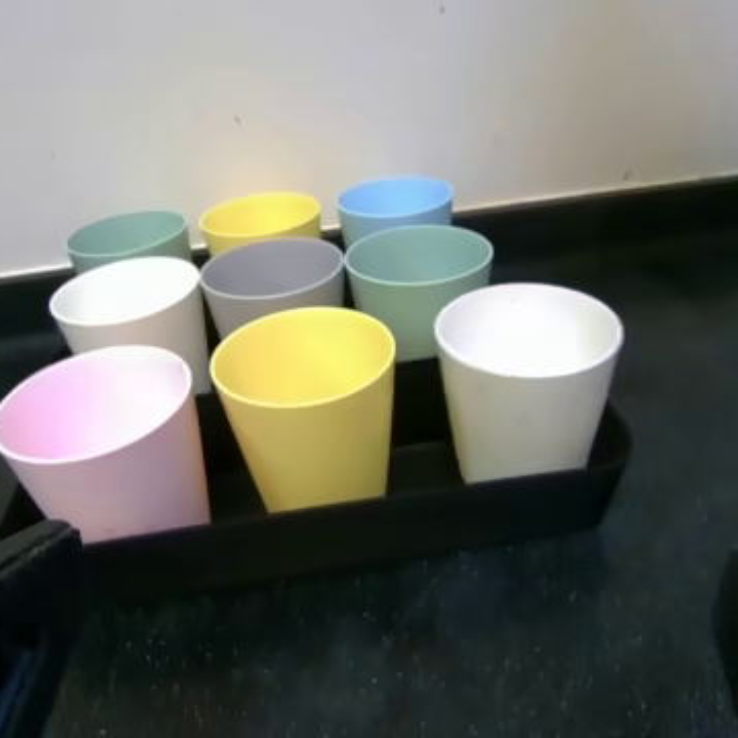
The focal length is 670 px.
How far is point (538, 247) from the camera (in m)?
0.548
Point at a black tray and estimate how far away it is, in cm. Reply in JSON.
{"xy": [441, 513], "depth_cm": 27.7}
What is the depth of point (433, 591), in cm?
27.8
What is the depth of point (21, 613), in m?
0.081
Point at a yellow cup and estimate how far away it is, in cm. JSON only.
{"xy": [304, 361], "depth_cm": 30.8}
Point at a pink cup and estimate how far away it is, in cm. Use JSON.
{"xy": [95, 423], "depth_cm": 29.1}
